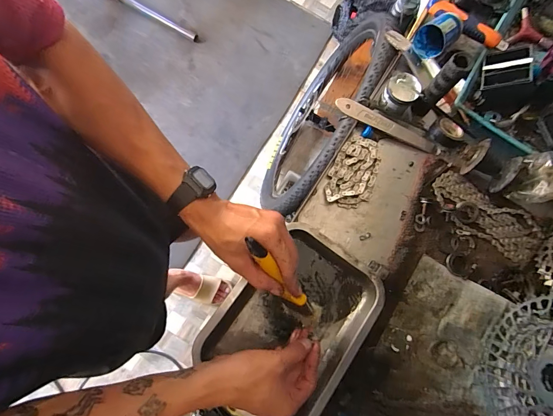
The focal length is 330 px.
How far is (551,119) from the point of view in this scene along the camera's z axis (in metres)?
0.549

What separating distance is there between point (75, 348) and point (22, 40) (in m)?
0.315

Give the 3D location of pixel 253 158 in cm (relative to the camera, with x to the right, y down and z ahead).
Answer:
(-10.6, -22.4, 148.9)

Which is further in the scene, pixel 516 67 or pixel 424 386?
pixel 516 67

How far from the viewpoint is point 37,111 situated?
0.999 feet

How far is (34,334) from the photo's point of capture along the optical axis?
28.7 centimetres

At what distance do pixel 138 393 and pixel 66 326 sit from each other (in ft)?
0.324

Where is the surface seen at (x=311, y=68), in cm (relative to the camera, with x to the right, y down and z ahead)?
(17.7, -70.1, 164.3)

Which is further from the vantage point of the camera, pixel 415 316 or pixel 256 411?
pixel 415 316

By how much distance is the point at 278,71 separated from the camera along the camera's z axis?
1633 millimetres

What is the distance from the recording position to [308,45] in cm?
168.7

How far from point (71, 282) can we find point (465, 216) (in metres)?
0.564

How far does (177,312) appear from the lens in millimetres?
1358

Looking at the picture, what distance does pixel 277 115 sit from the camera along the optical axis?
1564 millimetres

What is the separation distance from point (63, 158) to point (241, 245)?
0.677ft

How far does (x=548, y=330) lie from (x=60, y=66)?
25.40 inches

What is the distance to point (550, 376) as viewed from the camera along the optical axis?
0.395 metres

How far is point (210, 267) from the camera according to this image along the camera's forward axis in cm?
138.3

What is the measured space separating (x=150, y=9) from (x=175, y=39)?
0.203 metres

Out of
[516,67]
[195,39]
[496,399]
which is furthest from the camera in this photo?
[195,39]

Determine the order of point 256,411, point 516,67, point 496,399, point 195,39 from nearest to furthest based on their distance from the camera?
point 256,411 < point 496,399 < point 516,67 < point 195,39

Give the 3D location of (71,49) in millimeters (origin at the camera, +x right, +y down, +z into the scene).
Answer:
(-206, -158, 328)

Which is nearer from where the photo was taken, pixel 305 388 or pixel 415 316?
pixel 305 388
